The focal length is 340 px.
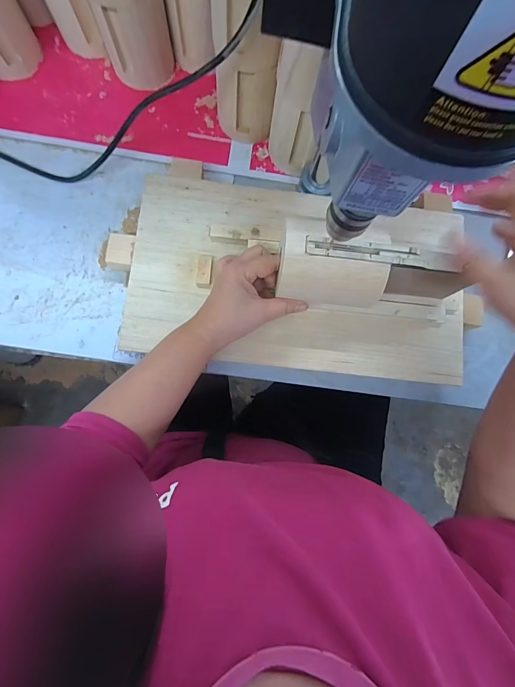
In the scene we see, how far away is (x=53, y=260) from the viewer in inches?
16.13

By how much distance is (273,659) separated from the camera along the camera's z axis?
5.39 inches

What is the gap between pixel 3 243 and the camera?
0.409 metres

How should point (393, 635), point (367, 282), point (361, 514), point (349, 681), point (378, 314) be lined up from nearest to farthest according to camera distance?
point (349, 681)
point (393, 635)
point (361, 514)
point (367, 282)
point (378, 314)

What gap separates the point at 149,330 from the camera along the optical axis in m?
0.376

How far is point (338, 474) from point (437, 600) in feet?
0.338

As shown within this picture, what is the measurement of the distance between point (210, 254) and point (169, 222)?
62 millimetres

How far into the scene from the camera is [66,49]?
18.00 inches

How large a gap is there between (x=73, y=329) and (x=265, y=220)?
0.258m

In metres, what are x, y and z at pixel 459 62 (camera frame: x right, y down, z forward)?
(0.060, -0.083, 0.101)

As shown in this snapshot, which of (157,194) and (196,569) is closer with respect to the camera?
(196,569)

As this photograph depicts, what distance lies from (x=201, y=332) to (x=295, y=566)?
0.197 meters

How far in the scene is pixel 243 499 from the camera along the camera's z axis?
228mm

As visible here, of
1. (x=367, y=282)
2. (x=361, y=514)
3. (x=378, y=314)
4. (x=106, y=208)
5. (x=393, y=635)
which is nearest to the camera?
(x=393, y=635)

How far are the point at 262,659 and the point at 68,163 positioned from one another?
1.688ft

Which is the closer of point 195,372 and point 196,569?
point 196,569

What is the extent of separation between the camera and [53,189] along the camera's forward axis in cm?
42.3

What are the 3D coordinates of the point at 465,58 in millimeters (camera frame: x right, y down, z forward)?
(60, -83, 99)

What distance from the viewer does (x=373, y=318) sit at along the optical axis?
388 millimetres

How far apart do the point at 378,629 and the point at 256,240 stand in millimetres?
346

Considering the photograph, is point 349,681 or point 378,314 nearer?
point 349,681

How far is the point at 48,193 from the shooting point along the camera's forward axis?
0.422m

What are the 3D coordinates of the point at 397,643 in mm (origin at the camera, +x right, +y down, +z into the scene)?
(65, 138, 157)
